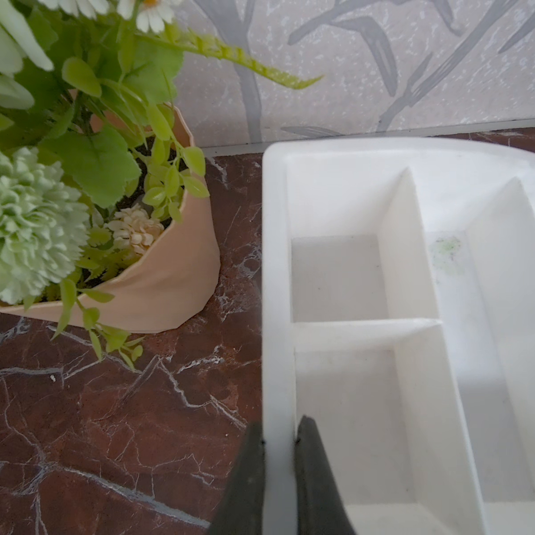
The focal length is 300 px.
Query: Give me the in-plane correction for aiming the gripper at the potted plant. Answer in a sentence.
Result: In the plane perpendicular to the gripper's axis, the tool must move to align with the potted plant by 9.2 centimeters left and 5.7 centimeters up.
Query: whats the distance to the plant pot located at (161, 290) from the gripper fingers
Answer in a sentence.
Result: The separation between the fingertips and the plant pot measures 18.1 centimeters.
Query: What is the remaining forward travel for the fingers to reach the potted plant? Answer in a sentence.
Result: Depth-wise, along the approach, the potted plant lies in front of the fingers by 4.6 centimeters.
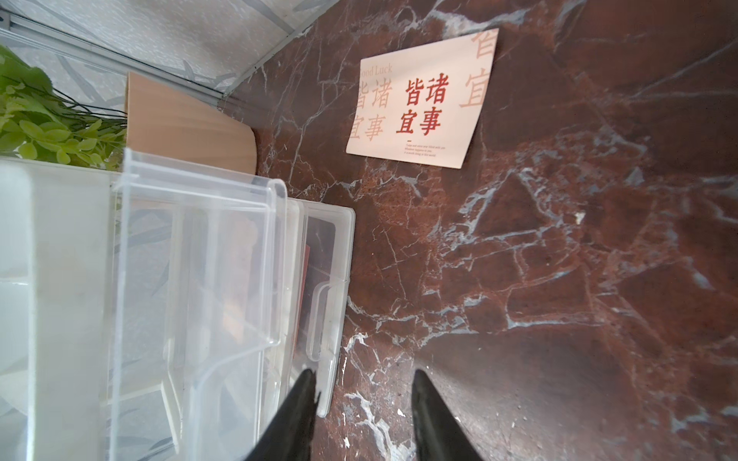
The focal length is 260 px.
Query: Give me the in-plane correction for aiming the gripper at the beige card located at (421, 85). Answer in a sentence.
Result: In the plane perpendicular to the gripper's axis, the tool must move to align with the beige card located at (421, 85) by 5.2 centimeters right and 9.4 centimeters up.
Query: What is the remaining forward travel for the fingers to reach the beige card located at (421, 85)? Answer in a sentence.
Result: Depth-wise, along the approach, the beige card located at (421, 85) lies in front of the fingers by 20.1 centimeters.
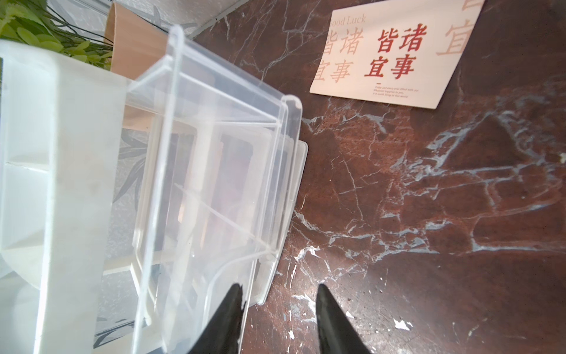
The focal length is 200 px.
Query: Give me the in-plane correction for aiming the gripper at the beige card. Answer in a sentence.
Result: In the plane perpendicular to the gripper's axis, the tool must move to align with the beige card by 12.0 centimeters right and 11.2 centimeters up.
Query: What is the remaining forward travel for the fingers to reach the beige card? Answer in a sentence.
Result: Depth-wise, along the approach, the beige card lies in front of the fingers by 17.7 centimeters.
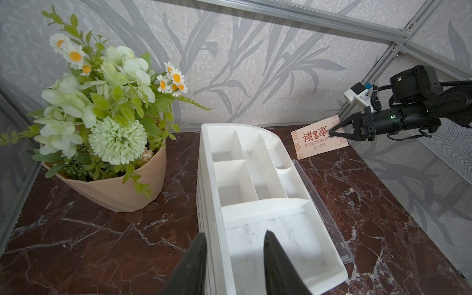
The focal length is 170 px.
Query: Give me the in-plane correction for aiming the gripper at the potted plant. Answer in a sentence.
Result: In the plane perpendicular to the gripper's axis, the tool must move to align with the potted plant by 16.1 centimeters left and 1.7 centimeters up.
Query: What is the remaining forward travel for the fingers to reach the flower pot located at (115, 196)? Answer in a sentence.
Result: Depth-wise, along the approach, the flower pot lies in front of the fingers by 17.4 centimeters.
